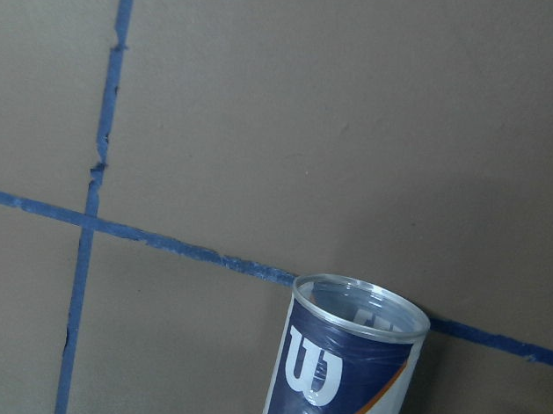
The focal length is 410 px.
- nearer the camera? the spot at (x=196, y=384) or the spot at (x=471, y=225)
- The spot at (x=471, y=225).
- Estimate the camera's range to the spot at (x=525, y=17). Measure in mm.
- About 236 millimeters.
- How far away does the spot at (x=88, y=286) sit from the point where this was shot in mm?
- About 308 millimeters.
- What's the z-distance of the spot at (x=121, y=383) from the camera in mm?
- About 313 millimeters.
